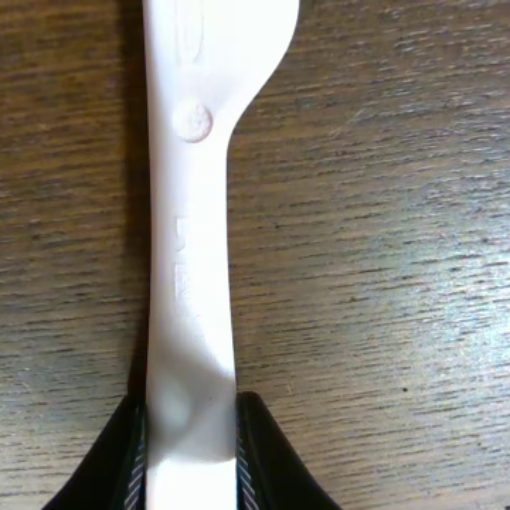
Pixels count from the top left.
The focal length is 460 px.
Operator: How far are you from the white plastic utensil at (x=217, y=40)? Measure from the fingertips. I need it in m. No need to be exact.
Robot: 0.07 meters
